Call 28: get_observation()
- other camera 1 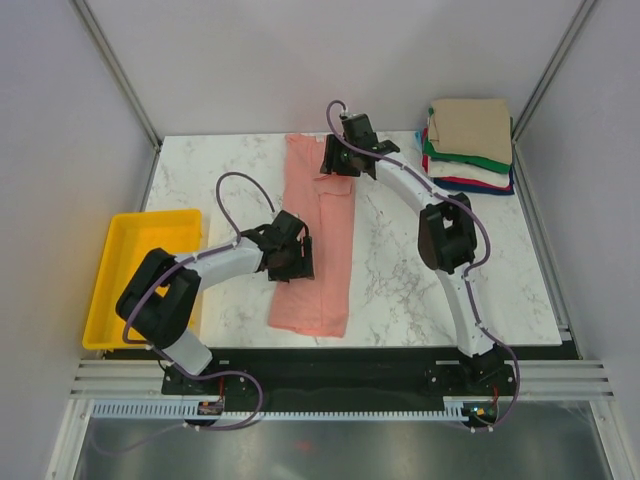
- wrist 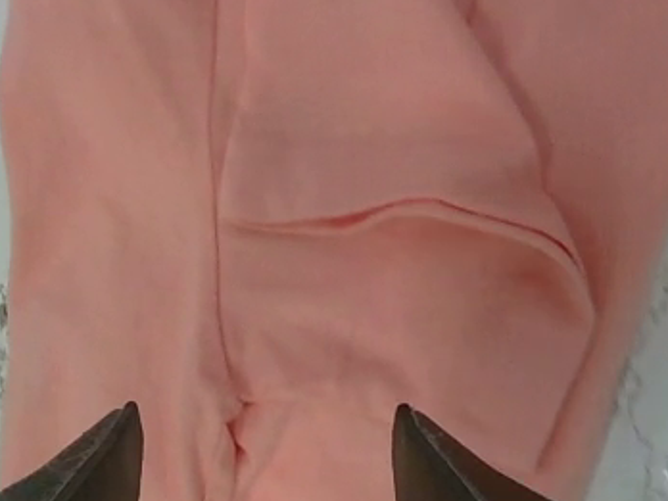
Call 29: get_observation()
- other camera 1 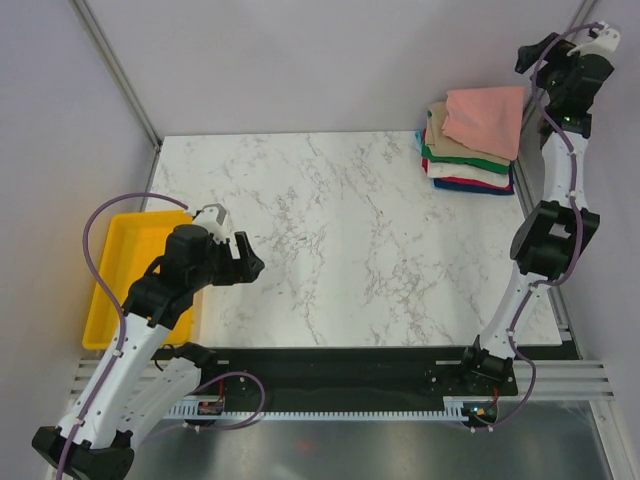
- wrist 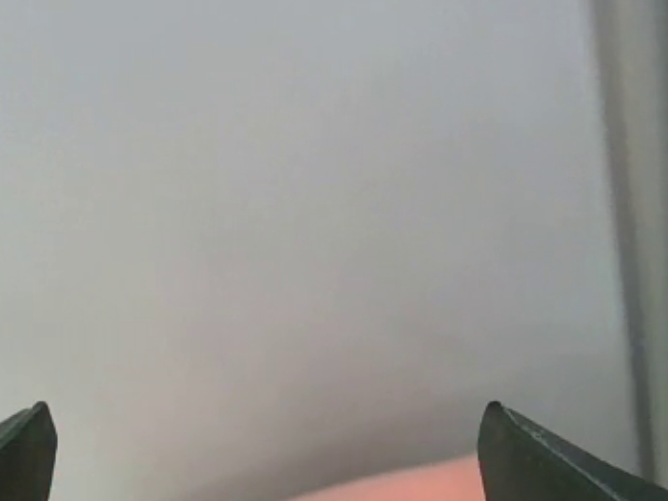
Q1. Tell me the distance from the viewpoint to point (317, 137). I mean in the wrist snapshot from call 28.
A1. 24.3cm.

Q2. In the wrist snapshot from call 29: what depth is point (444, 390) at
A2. 35.7cm.

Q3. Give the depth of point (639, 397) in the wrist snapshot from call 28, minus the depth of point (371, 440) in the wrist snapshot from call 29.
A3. -15.8cm.

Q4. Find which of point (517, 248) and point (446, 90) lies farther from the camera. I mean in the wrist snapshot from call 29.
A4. Point (517, 248).

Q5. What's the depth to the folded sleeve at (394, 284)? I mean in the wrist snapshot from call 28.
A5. 23.8cm.

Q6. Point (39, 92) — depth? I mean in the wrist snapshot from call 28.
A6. 26.7cm.

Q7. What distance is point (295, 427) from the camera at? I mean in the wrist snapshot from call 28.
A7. 24.9cm.

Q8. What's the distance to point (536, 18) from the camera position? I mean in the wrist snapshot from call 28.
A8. 22.6cm.

